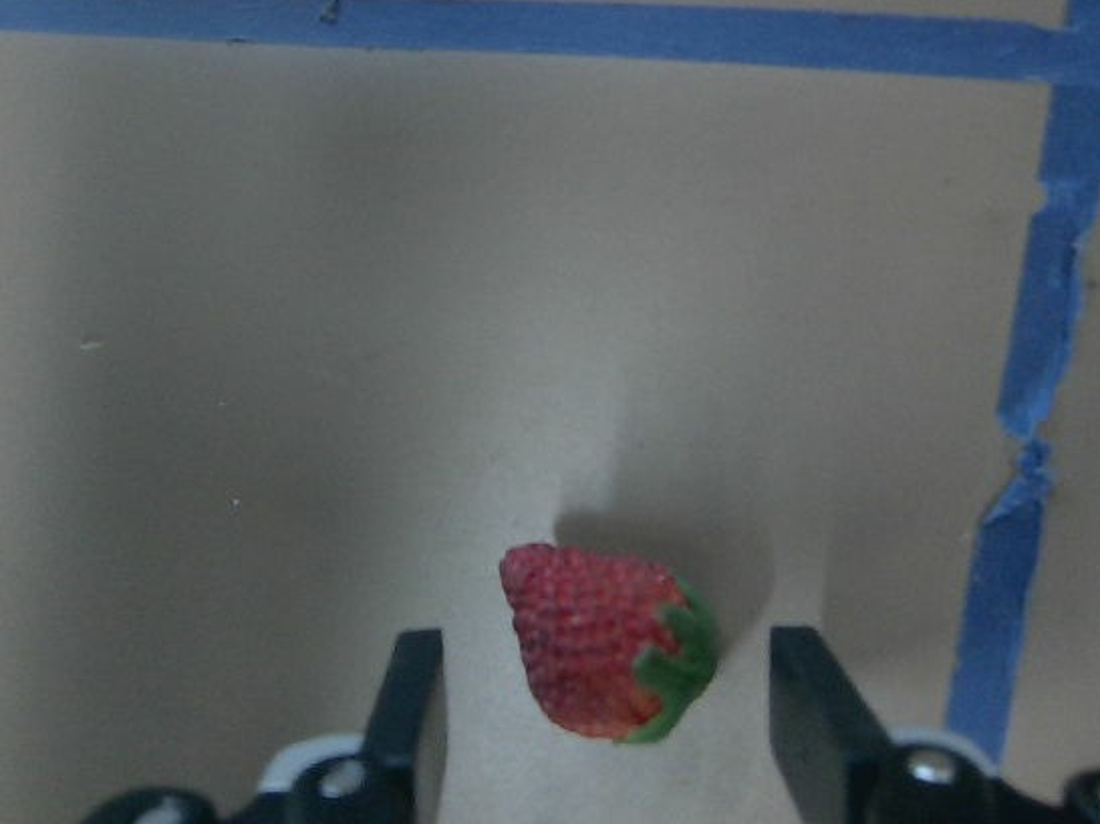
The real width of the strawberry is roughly 3.5 centimeters.
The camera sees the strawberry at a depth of 14.9 centimeters.
